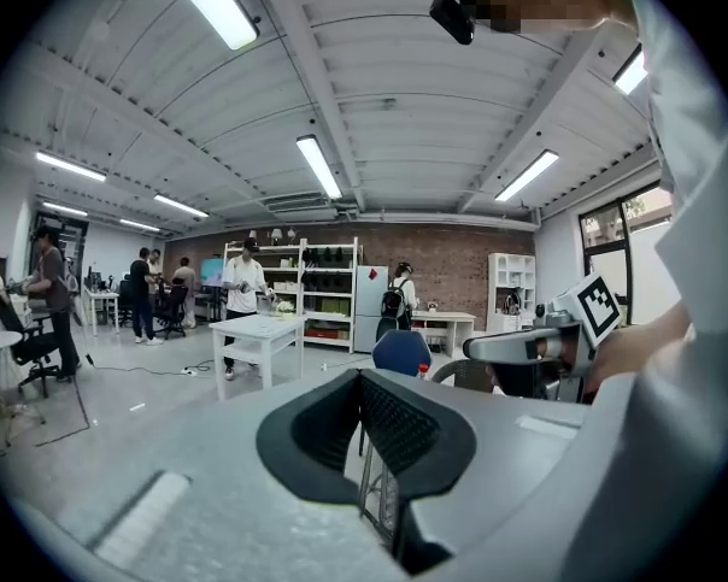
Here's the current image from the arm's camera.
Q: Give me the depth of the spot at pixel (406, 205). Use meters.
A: 3.56
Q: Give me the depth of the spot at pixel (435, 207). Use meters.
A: 3.56
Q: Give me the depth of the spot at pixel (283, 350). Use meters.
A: 2.96
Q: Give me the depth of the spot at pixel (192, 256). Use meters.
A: 4.24
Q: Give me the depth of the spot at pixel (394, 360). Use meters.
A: 1.37
